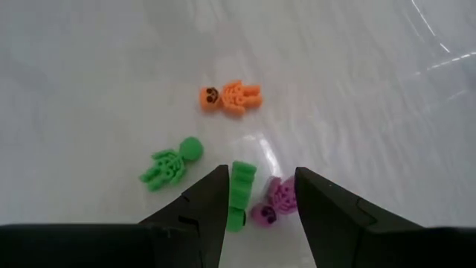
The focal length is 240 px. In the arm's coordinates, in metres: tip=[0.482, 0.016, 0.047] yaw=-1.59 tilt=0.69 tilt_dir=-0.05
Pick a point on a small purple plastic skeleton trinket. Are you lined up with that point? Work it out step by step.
Small purple plastic skeleton trinket: at (274, 202)
Where the gripper would land if lowered straight down: (260, 183)
Error right in the image ≈ 0.006 m
Error up in the image ≈ -0.010 m
Image right, in the arm's axes = (cos(yaw), sin(yaw)) = (cos(-1.59), sin(-1.59)) = (-0.019, -1.000)
Image up, in the arm's axes = (-sin(yaw), cos(yaw)) = (1.000, -0.019)
Move = error right * image right + error up * image up = 0.006 * (-0.019, -1.000) + (-0.010) * (1.000, -0.019) = (-0.010, -0.006) m
Target = tip + move = (0.482, 0.016) + (-0.010, -0.006) = (0.472, 0.010) m
Distance to move = sqrt((-0.010)^2 + (-0.006)^2) = 0.012 m
Lined up (within 0.02 m)? 0.012 < 0.02, so yes
